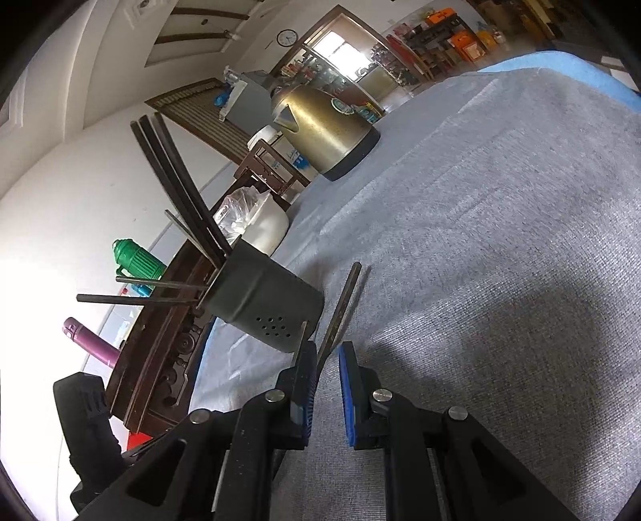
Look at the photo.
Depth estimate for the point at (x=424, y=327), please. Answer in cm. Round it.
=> 13
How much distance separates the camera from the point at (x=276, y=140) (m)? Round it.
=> 1.88
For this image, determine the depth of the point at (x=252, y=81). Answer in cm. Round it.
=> 207
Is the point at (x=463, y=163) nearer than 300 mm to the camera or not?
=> Yes
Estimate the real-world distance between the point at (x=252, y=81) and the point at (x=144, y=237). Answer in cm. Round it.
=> 215
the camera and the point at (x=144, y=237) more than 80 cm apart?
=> Yes
